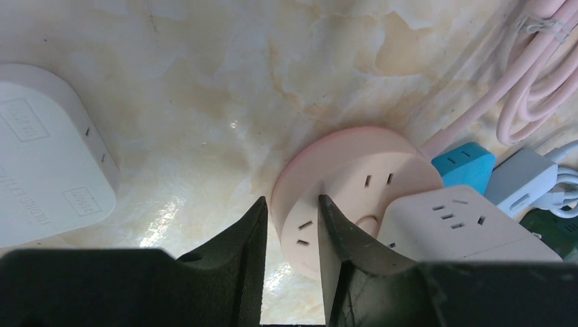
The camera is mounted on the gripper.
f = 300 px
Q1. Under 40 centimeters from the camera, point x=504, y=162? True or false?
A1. True.

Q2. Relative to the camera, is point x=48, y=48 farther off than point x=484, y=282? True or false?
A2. True.

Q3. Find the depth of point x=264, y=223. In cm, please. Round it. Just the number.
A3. 12

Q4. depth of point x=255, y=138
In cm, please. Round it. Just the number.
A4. 15

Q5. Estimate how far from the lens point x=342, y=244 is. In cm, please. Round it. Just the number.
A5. 9

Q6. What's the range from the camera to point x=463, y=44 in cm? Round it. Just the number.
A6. 16

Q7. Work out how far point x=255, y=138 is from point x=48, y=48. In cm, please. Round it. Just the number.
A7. 9

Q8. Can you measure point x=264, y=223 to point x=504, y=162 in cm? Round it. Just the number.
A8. 24

